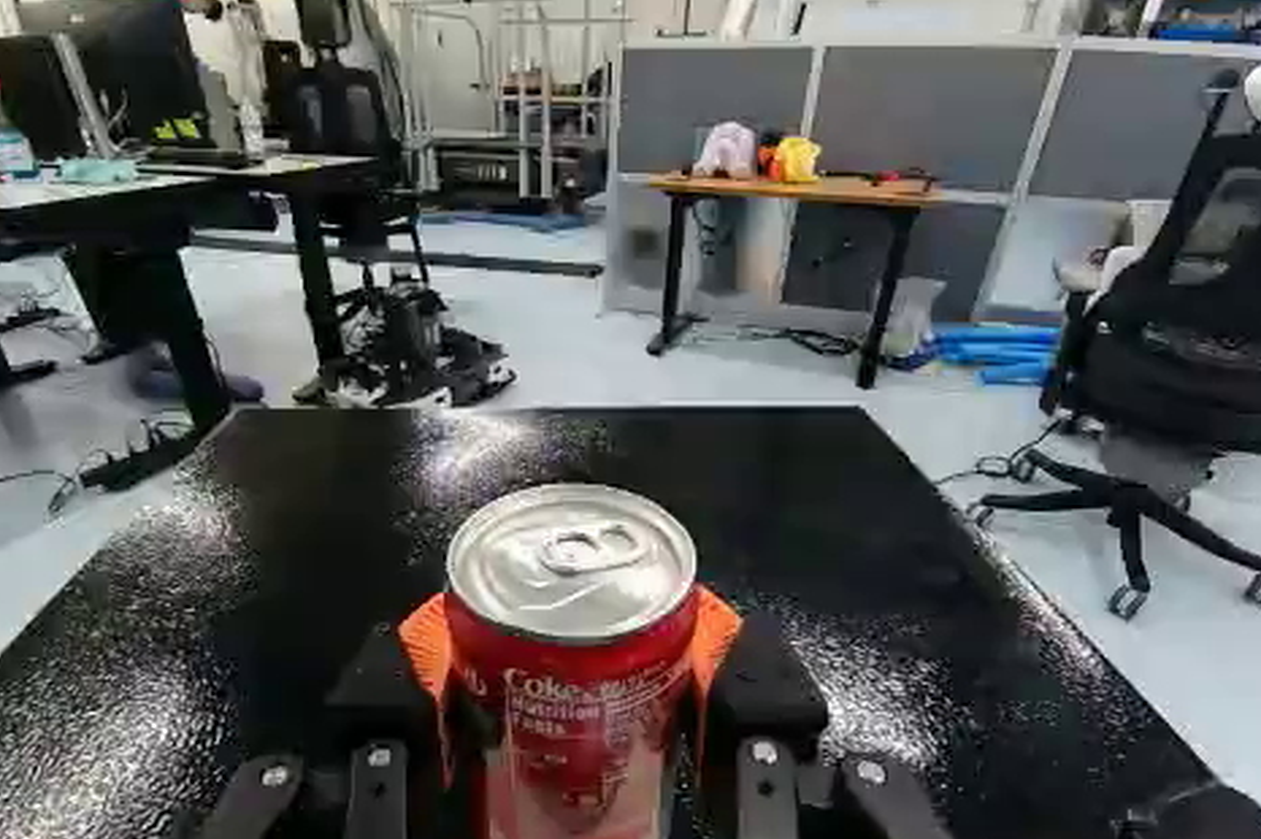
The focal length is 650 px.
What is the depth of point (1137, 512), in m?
1.574
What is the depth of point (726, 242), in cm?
298.9
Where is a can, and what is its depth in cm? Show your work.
Location: (575, 577)
Opposite edges: (472, 696), (677, 696)
Size in pixels = 677 − 472 = 205 px
Physical size ≈ 4.4 cm
Distance = focal length × physical size ÷ size in pixels = 650 × 4.4 ÷ 205 = 14.0 cm
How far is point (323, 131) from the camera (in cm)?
238.2
